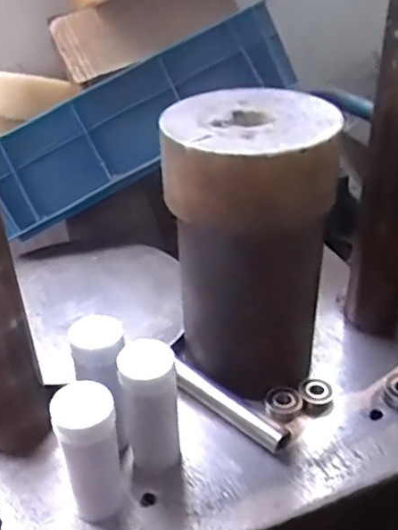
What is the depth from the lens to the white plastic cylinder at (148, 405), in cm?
50.3
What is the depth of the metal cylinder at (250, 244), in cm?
56.9
